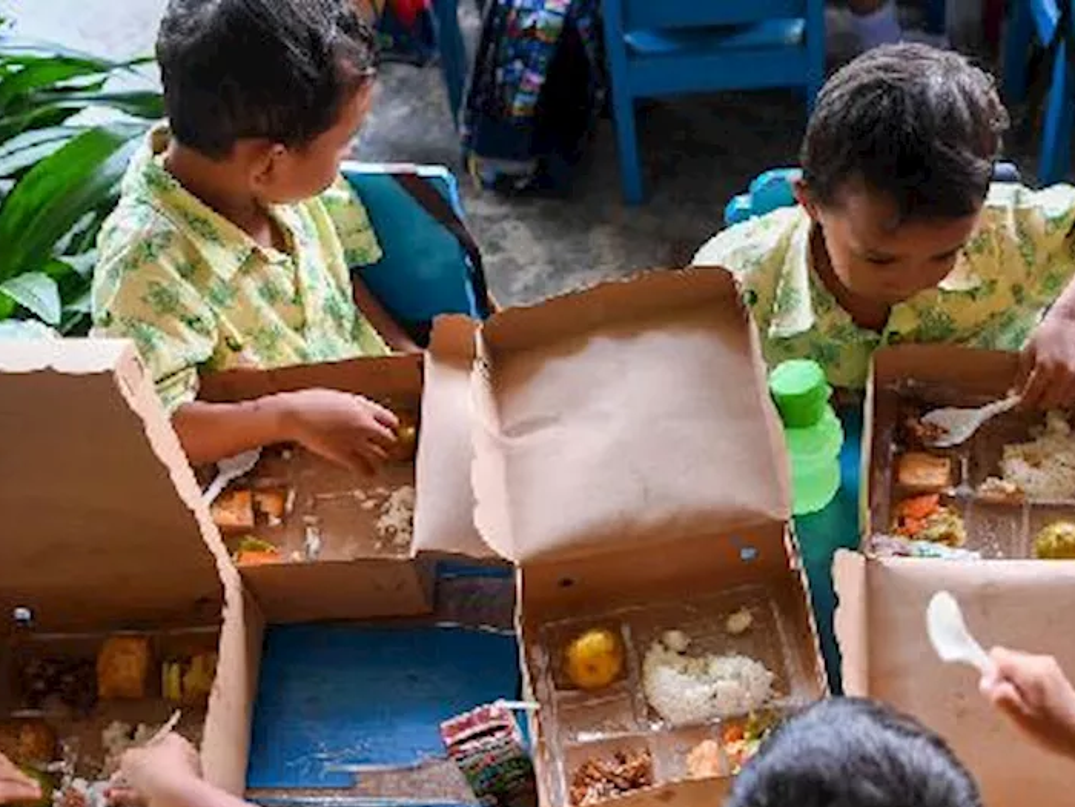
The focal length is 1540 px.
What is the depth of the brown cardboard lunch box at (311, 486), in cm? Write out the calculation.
Edge pixels: (323, 363), (323, 622)
Physical size parallel to the image plane ≈ 31.5 cm
Size in the image = 622 − 363 = 259 px
Distance = focal length × physical size / size in the image = 1540 × 31.5 / 259 = 187.3 cm
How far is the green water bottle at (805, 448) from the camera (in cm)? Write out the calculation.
Edge pixels: (793, 359), (821, 511)
Physical size parallel to the image plane ≈ 18.1 cm
Size in the image = √((821 − 793)² + (511 − 359)²) = 155 px
Distance = focal length × physical size / size in the image = 1540 × 18.1 / 155 = 179.8 cm
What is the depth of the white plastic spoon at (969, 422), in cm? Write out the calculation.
Edge pixels: (918, 422), (1022, 399)
Physical size parallel to the image plane ≈ 13.2 cm
Size in the image = √((1022 − 918)² + (422 − 399)²) = 107 px
Distance = focal length × physical size / size in the image = 1540 × 13.2 / 107 = 190.0 cm
